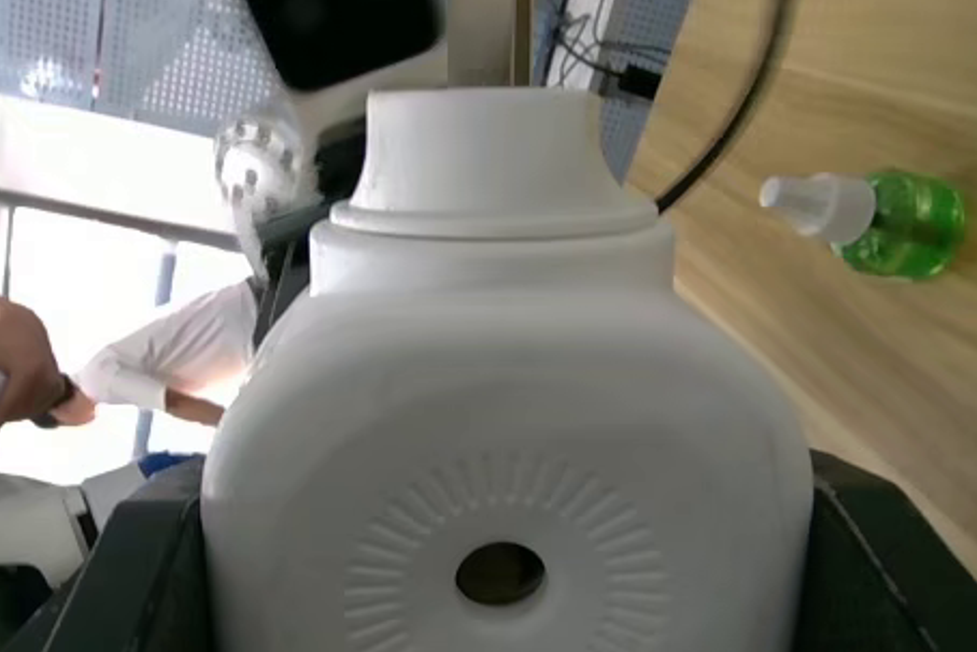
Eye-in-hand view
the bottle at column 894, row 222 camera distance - 0.36 m
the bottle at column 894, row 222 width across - 0.04 m
